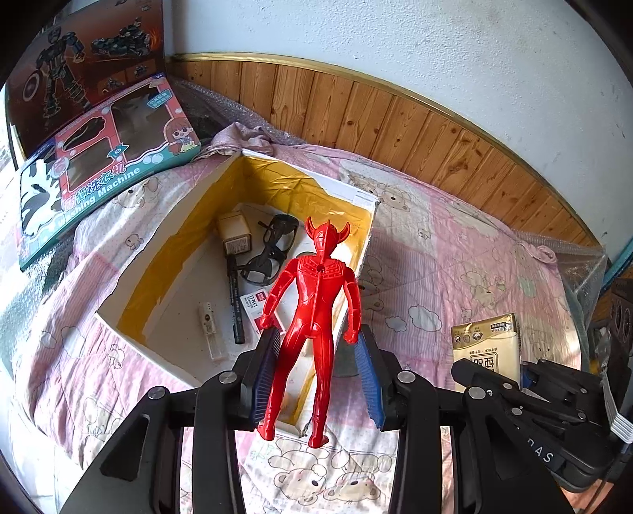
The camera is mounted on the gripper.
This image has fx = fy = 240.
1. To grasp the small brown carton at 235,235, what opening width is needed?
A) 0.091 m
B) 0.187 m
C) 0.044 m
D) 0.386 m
C) 0.044 m
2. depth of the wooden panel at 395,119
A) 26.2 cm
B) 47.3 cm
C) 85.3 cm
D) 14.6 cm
B) 47.3 cm
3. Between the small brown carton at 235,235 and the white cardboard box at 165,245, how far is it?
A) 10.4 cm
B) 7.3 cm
A) 10.4 cm
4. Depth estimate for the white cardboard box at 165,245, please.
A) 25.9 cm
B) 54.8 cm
A) 25.9 cm
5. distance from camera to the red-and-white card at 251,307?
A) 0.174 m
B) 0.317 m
B) 0.317 m
